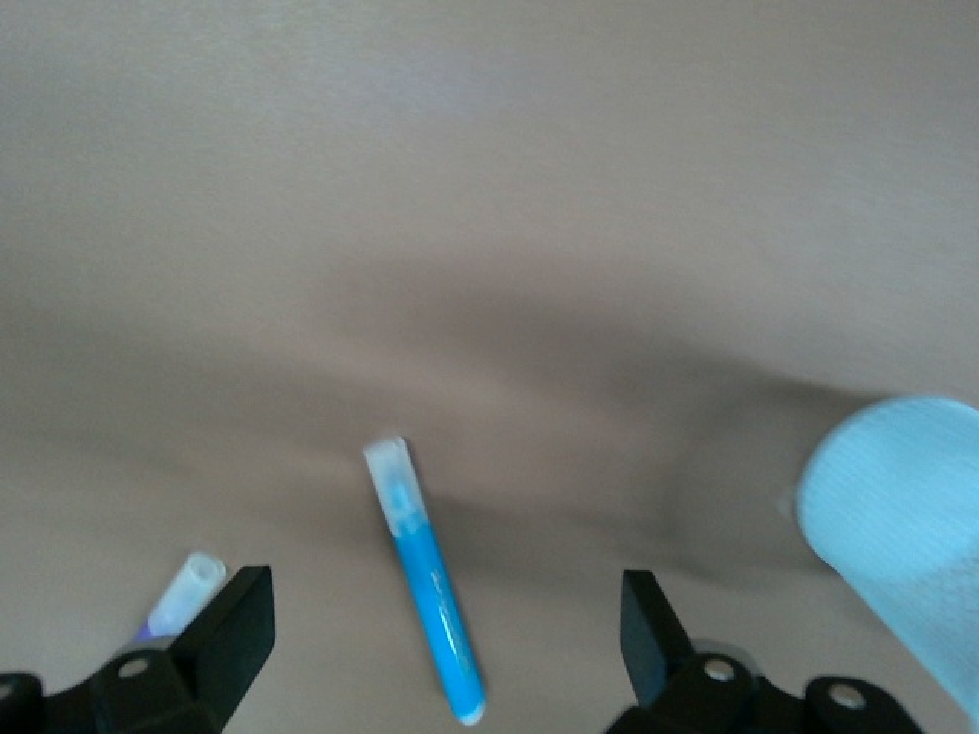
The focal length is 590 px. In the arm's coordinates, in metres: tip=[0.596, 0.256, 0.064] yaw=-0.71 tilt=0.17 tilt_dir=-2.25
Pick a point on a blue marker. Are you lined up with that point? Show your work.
Blue marker: pixel (429, 595)
Spot straight below the gripper: (462, 474)
Offset right in the image ≈ -0.014 m
Offset up in the image ≈ -0.050 m
Image right, in the arm's axes = (cos(yaw), sin(yaw)) = (cos(-0.71), sin(-0.71)) = (0.758, -0.652)
Image up, in the arm's axes = (-sin(yaw), cos(yaw)) = (0.652, 0.758)
Move = offset right × image right + offset up × image up = -0.014 × (0.758, -0.652) + (-0.050) × (0.652, 0.758) = (-0.043, -0.029) m
Goal = tip + move = (0.596, 0.256) + (-0.043, -0.029) = (0.553, 0.227) m
Length of the move = √((-0.043)² + (-0.029)²) = 0.052 m
Lined up (within 0.02 m)? 0.052 ≥ 0.02, so no
